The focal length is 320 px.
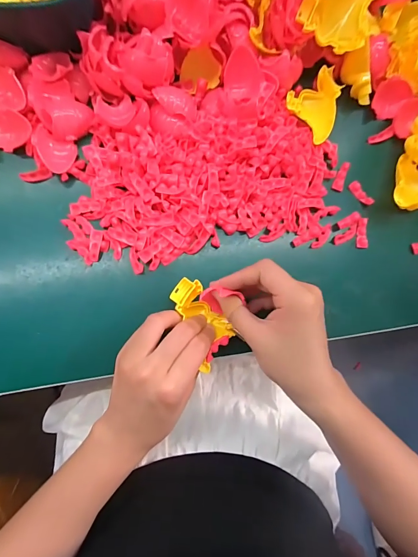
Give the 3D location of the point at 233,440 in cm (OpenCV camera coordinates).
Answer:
(2.6, 17.7, 34.9)

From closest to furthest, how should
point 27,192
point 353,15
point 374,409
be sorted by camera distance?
1. point 353,15
2. point 27,192
3. point 374,409

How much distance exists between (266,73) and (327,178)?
117mm

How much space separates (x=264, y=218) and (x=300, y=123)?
104 mm

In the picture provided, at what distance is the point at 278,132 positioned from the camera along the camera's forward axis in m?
0.304

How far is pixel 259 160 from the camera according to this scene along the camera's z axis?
30.8cm

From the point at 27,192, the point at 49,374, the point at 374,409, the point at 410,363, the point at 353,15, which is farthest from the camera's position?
the point at 374,409

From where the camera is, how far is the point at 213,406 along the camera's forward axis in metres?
0.380

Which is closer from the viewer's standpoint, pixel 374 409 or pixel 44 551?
pixel 44 551

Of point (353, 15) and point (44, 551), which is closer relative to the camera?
point (44, 551)

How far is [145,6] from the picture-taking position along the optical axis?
281 mm

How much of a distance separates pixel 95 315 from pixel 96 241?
0.257 m

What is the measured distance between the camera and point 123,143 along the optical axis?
0.302 meters

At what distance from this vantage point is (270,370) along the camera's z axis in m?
0.252

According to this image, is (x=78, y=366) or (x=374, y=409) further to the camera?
(x=374, y=409)

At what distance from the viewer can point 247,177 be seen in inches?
12.30

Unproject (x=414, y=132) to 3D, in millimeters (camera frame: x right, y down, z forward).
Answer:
(210, -150, 328)

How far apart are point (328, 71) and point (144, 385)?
0.341 m

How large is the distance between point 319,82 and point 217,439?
390mm

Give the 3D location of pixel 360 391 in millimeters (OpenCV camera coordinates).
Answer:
(632, 474, 1340)

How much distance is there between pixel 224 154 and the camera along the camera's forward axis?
1.024ft

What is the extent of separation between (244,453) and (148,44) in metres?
0.404

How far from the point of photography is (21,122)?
30.1 centimetres
